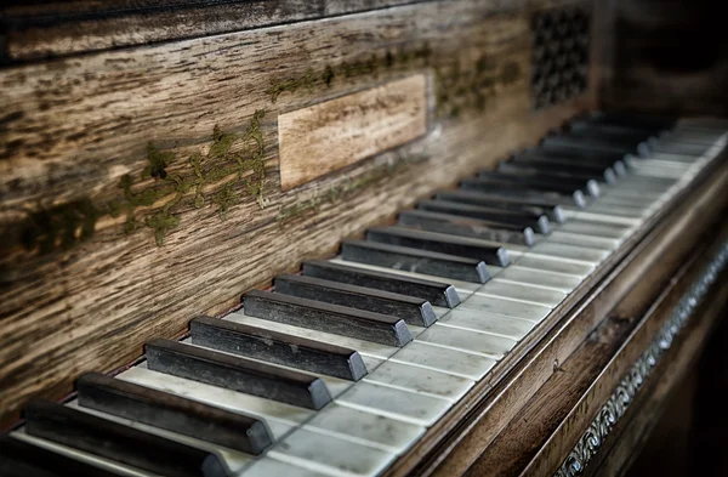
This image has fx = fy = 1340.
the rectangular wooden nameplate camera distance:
71 centimetres
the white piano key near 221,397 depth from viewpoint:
53 centimetres
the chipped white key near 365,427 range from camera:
50 centimetres
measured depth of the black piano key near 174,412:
51 centimetres
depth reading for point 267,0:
62 centimetres
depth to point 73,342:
54 centimetres
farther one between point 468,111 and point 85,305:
point 468,111
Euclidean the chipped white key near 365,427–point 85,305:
13 centimetres
